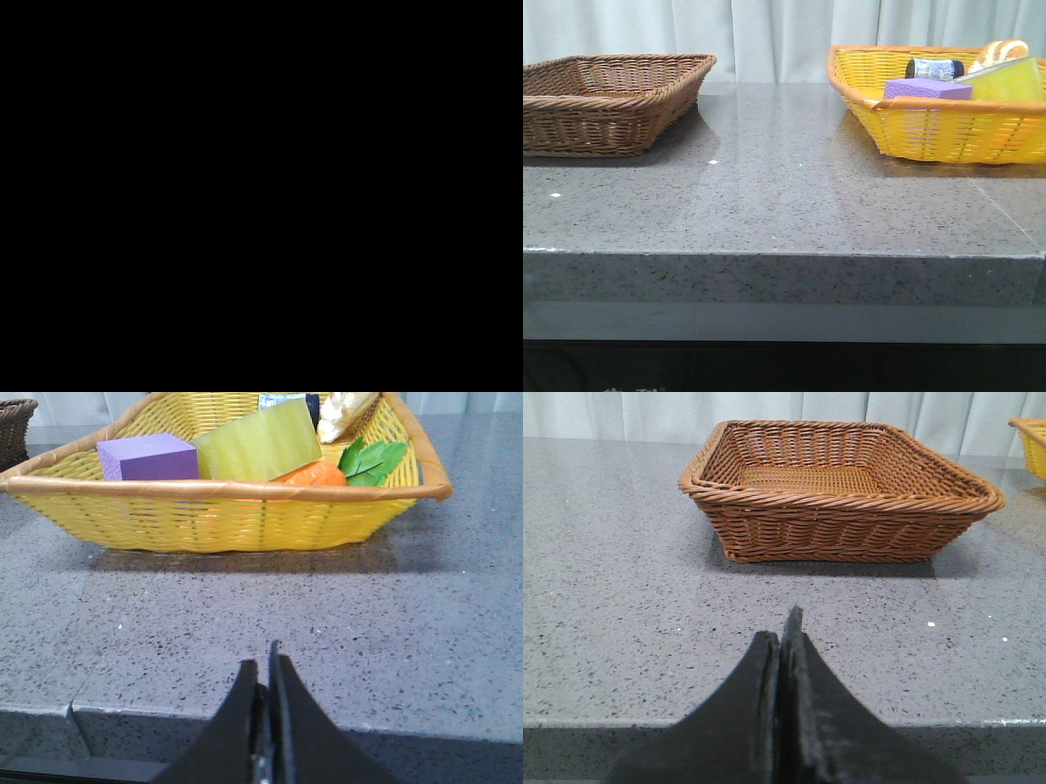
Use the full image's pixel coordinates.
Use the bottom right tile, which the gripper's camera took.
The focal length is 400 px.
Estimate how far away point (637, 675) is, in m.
0.208
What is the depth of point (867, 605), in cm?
27.6
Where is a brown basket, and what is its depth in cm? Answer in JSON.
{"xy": [843, 499], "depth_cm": 27.2}
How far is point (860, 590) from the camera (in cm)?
29.5
